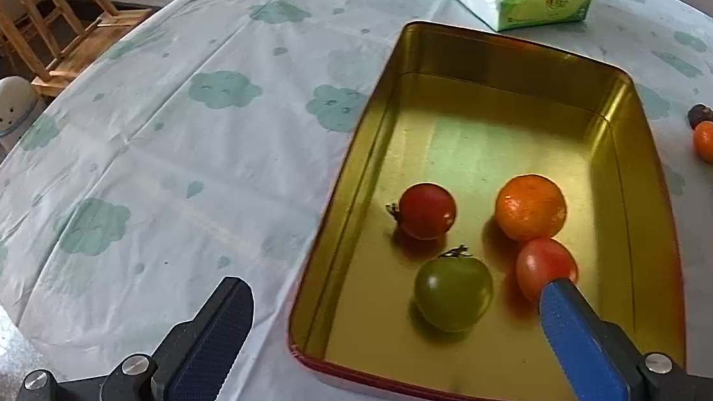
[request] If the dark brown fruit located at (x=697, y=114) and the green tomato located at (x=454, y=282) were swept rightward together in the camera's view, which of the dark brown fruit located at (x=697, y=114) or the green tomato located at (x=454, y=282) would be at the back, liable to be bumped from behind?
[reply] the green tomato
[request] Were the photo reflected across its vertical midline, where would the dark brown fruit located at (x=697, y=114) end up, right or left?
[reply] left
[request] If a lamp at the camera lit two equally pale objects, which would get more light, the dark brown fruit located at (x=697, y=114) or the green tomato located at (x=454, y=282)?
[reply] the green tomato
[request] Relative to the red tomato located at (x=544, y=259), is steering to the left a move away from or toward it?
[reply] away from
[request] Towing the dark brown fruit located at (x=697, y=114) and the green tomato located at (x=454, y=282) away from the lens together, is the green tomato located at (x=454, y=282) the trailing one?
[reply] yes
[request] If the robot turns its camera a little to the right, does the red tomato located at (x=544, y=259) move toward the middle of the view?
[reply] yes
